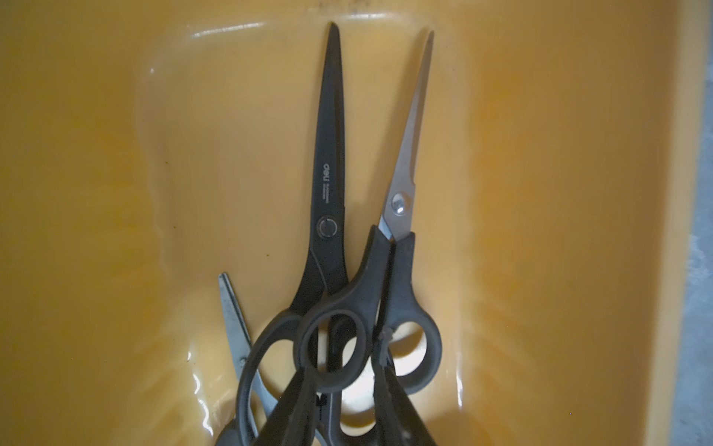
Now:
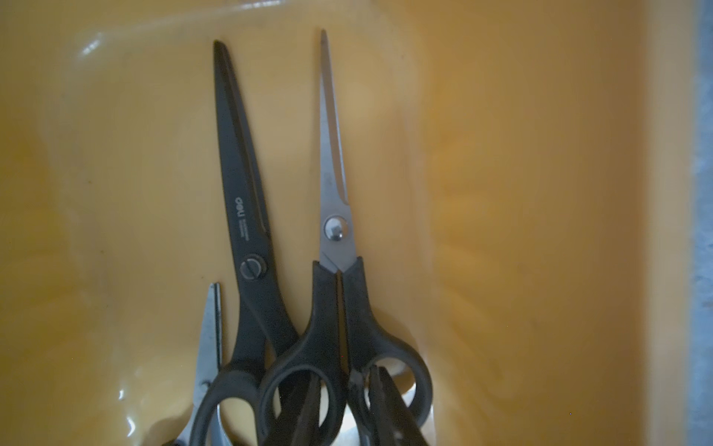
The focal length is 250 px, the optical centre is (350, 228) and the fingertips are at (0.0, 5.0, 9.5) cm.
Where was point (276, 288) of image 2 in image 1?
[341, 251]
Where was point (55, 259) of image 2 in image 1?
[138, 231]
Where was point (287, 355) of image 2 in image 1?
[336, 298]
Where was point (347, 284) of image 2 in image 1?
[398, 251]
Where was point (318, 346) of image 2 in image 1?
[363, 297]
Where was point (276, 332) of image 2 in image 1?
[333, 287]
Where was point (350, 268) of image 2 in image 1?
[403, 239]
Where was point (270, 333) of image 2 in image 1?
[328, 286]
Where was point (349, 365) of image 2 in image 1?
[386, 321]
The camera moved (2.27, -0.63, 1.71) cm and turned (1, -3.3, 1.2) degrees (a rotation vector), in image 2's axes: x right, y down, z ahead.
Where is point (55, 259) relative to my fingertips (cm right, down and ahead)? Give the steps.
Match in image 1: (138, 231)
Lens distortion: small
Corrected for the turn = (138, 231) rotated by (-1, 3.3, -1.2) degrees = (162, 239)
Disparity in x = 162 - 55 = 107 px
Pixels from centre = 162 - 350 = -188 px
Depth = (focal length * move right - pixels from centre * move ahead) / disparity = (250 * 2.27 - (-188) * 1.71) / 107 = (567.5 - (-321.48)) / 107 = 888.98 / 107 = 8.3 cm
Right of the camera = (x - centre x) * depth / focal length = (55 - 350) * 8.3 / 250 = -9.8 cm
Down from the camera = (y - centre y) * depth / focal length = (259 - 228) * 8.3 / 250 = 1.0 cm
From the fingertips = (right, down, depth) - fingertips = (-9.8, 1.0, 8.3) - (0.0, 5.0, 9.5) = (-9.8, -4.0, -1.2) cm
Is that point where the fingertips would close? no
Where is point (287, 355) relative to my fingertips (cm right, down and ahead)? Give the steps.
Match in image 1: (336, 298)
Lens distortion: small
Corrected for the turn = (336, 298) rotated by (-1, 3.3, -1.2) degrees = (352, 303)
Disparity in x = 352 - 287 = 65 px
Pixels from centre = 352 - 350 = 2 px
Depth = (focal length * move right - pixels from centre * move ahead) / disparity = (250 * 2.27 - 2 * 1.71) / 65 = (567.5 - 3.42) / 65 = 564.08 / 65 = 8.7 cm
Right of the camera ~ -2.2 cm
Down from the camera ~ 4.2 cm
From the fingertips = (right, down, depth) - fingertips = (-2.2, 4.2, 8.7) - (0.0, 5.0, 9.5) = (-2.2, -0.8, -0.8) cm
Is that point where the fingertips would close? maybe
